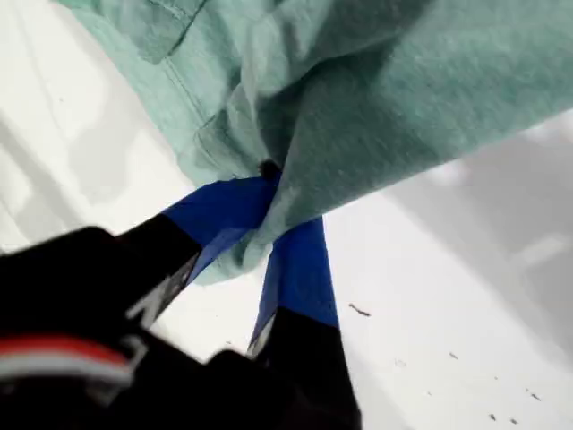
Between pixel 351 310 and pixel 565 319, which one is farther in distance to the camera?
pixel 351 310

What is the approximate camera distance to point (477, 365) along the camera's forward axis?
0.212 metres

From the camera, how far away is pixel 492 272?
0.182m

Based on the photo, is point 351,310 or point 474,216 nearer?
point 474,216

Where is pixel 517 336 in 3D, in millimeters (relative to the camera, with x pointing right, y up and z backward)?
(101, -52, -191)

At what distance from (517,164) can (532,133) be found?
0.038 feet

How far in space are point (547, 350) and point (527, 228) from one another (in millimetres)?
61

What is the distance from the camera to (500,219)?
16.7 cm

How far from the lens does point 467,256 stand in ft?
0.603

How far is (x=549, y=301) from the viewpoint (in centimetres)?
17.5

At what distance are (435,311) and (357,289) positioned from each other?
39 mm

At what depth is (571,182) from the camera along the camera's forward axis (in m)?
0.147

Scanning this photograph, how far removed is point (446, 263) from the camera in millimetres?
192

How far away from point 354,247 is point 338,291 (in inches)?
1.35

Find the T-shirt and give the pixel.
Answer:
(377,98)

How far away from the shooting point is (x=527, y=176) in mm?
154

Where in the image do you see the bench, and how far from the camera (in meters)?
(448, 296), 0.200 meters

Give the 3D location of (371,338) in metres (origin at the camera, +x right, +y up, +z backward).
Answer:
(0.048, -0.068, -0.243)
